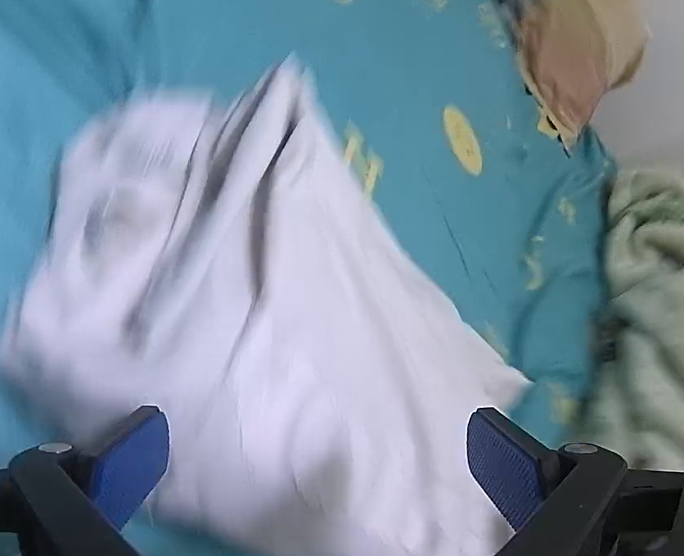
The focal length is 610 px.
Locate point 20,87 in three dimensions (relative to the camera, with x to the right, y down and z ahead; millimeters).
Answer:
(-134, -80, 224)

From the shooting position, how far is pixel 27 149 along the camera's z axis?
21.9cm

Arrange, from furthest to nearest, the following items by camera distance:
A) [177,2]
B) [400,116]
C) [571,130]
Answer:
[571,130] → [400,116] → [177,2]

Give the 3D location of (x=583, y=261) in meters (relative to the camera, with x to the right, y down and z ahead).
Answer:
(0.334, -0.022, 0.804)

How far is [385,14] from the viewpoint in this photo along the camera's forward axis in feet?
1.822

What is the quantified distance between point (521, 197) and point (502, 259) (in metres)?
0.163

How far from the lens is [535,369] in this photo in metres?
0.590

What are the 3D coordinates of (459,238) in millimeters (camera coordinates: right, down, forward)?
(99, -33, 512)

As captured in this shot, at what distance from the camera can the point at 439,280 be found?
461mm

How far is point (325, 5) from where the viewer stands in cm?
46.9

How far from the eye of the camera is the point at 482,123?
65.6 cm

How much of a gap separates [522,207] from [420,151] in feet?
0.775

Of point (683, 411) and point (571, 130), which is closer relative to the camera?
point (683, 411)

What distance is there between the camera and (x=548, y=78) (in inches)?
38.44

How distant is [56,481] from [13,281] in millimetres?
139

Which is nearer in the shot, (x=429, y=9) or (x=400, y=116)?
(x=400, y=116)

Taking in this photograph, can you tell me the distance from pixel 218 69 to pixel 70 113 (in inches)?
4.45

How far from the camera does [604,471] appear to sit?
0.093m

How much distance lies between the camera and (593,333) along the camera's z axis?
0.741 meters

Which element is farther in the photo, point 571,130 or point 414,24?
point 571,130

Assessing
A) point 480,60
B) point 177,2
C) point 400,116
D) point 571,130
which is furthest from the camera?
point 571,130

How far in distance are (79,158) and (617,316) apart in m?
0.687

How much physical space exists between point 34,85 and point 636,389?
586mm
